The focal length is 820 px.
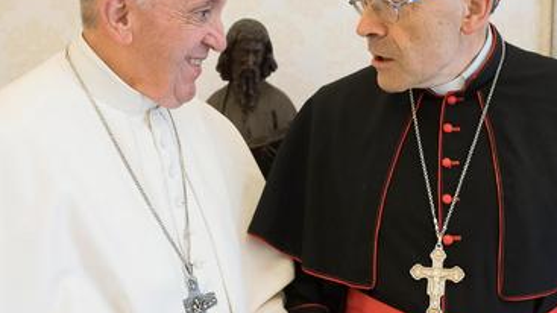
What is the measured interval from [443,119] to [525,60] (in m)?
0.29

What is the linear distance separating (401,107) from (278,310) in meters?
0.66

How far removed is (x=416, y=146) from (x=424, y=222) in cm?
21

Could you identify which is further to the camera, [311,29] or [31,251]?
[311,29]

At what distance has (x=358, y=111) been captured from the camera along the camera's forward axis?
7.53 ft

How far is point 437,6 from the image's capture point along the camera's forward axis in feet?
6.55

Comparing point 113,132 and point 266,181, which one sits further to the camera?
point 266,181

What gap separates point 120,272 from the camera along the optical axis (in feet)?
6.19

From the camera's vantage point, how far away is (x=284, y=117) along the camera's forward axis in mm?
3035

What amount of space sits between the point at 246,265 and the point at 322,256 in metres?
0.22

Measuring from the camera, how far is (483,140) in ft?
6.91

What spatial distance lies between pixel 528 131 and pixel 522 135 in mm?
23

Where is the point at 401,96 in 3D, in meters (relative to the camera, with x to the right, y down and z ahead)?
(0.34, -0.17, 2.25)

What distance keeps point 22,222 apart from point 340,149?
0.86 metres

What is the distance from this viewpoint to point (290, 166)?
2367 mm

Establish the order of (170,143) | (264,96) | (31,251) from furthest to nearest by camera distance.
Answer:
1. (264,96)
2. (170,143)
3. (31,251)

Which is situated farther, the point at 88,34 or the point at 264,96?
the point at 264,96

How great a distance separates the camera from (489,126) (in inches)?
82.7

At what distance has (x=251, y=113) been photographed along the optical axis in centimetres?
301

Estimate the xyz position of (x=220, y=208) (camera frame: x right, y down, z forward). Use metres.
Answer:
(-0.15, 0.14, 2.22)

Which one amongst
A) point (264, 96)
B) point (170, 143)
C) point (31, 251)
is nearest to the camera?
point (31, 251)

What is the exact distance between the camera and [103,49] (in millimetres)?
2039

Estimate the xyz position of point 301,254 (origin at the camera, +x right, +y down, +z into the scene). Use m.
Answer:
(0.06, 0.27, 2.29)
